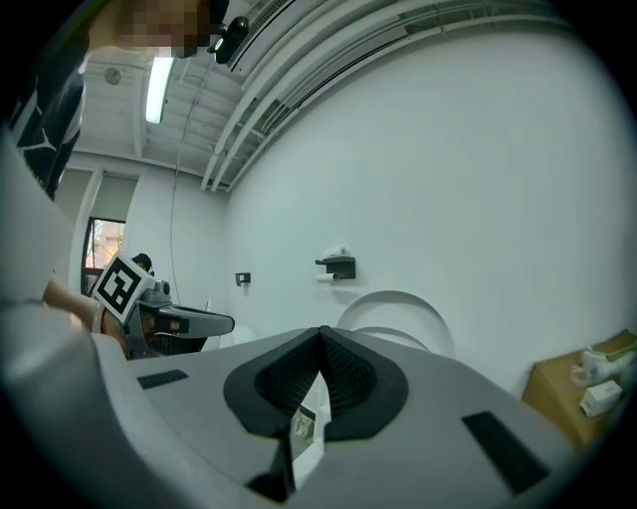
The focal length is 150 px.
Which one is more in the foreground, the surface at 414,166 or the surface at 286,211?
surface at 414,166
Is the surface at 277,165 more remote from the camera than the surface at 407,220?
yep
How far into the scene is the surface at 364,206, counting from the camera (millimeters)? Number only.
671
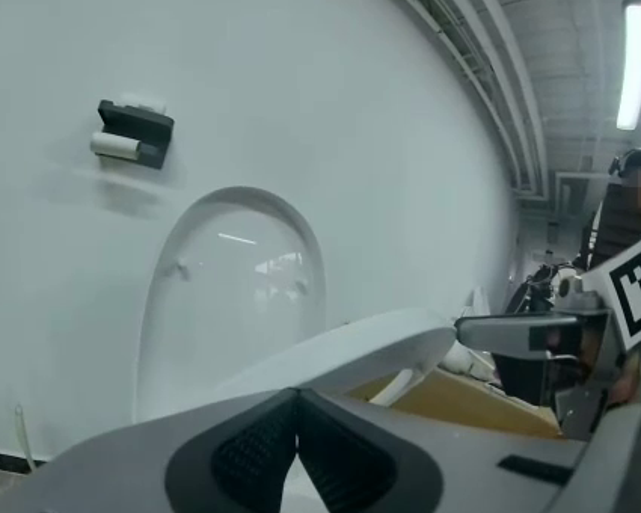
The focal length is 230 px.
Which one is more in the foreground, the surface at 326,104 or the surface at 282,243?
surface at 282,243
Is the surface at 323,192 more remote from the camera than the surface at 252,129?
yep
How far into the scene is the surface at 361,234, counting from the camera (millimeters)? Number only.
896
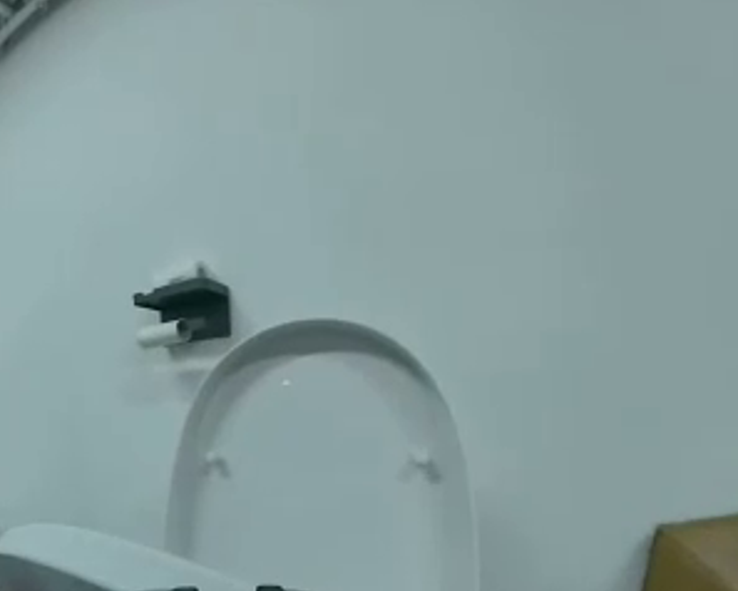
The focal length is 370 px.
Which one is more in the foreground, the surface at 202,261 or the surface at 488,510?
surface at 488,510
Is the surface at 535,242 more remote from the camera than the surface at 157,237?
nope
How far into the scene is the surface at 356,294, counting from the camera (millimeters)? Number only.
660
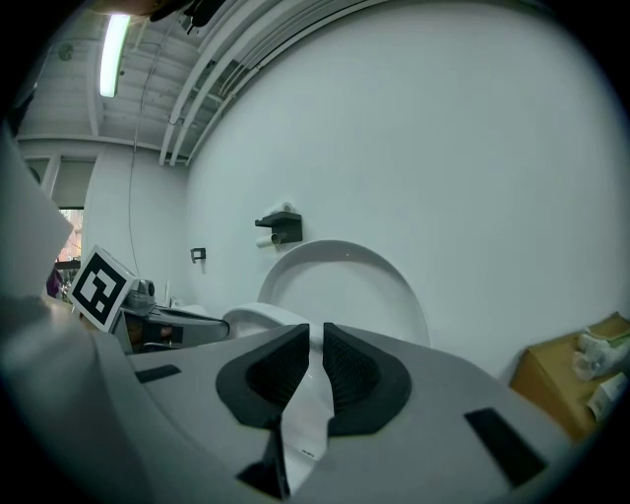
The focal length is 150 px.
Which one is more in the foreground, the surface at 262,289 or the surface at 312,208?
surface at 262,289
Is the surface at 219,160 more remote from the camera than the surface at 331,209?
yep
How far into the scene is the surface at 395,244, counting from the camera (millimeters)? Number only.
370
